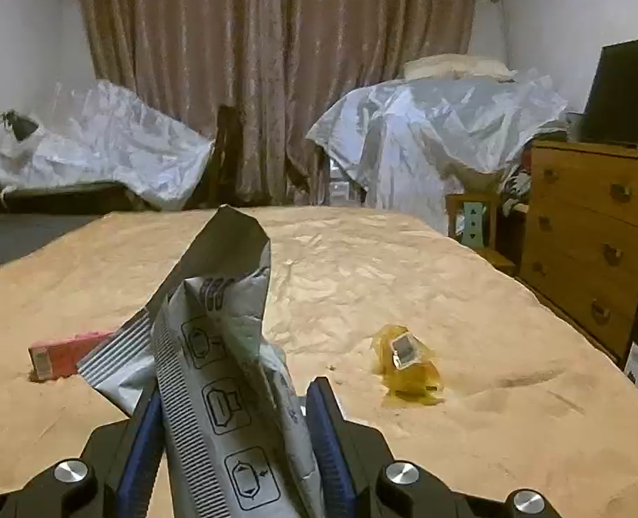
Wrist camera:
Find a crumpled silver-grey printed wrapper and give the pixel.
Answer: x=238, y=432
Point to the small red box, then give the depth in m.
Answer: x=63, y=354, 0.40m
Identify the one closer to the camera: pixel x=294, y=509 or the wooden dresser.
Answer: pixel x=294, y=509
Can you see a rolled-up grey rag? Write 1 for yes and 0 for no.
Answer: 0
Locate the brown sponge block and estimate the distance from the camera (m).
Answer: not visible
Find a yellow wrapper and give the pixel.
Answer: x=409, y=363
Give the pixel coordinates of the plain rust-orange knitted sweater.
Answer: not in view
